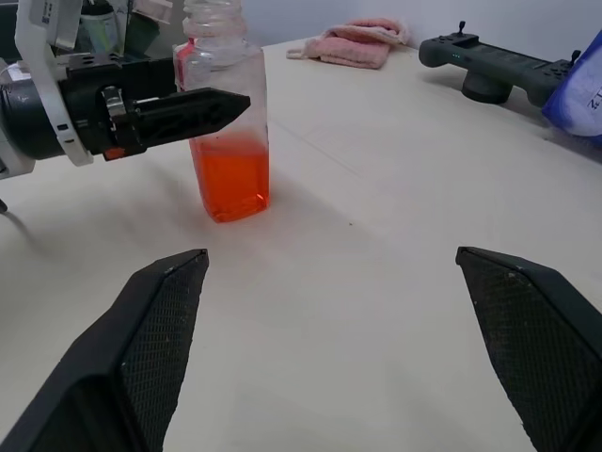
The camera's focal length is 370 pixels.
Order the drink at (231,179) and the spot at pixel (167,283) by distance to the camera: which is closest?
spot at pixel (167,283)
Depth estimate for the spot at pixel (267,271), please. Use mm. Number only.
267
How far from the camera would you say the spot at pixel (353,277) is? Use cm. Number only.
26.3
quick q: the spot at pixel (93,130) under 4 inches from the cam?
No.
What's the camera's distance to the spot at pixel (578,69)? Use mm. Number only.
379
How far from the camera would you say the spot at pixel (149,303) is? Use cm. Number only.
6.9
